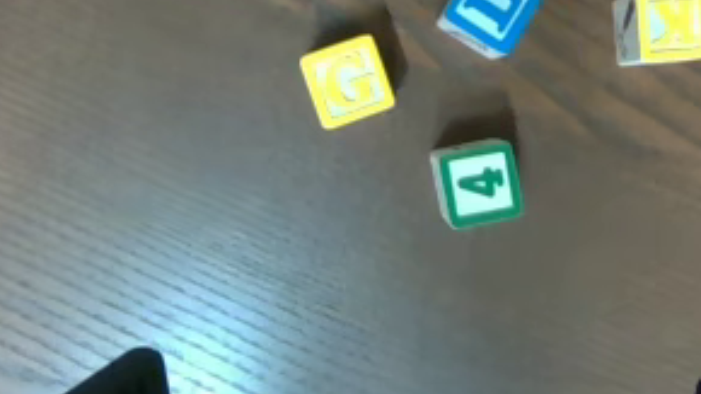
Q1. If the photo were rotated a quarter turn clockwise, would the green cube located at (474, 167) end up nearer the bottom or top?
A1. Bottom.

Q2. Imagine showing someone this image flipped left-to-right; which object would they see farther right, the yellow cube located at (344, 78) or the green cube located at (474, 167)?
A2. The yellow cube.

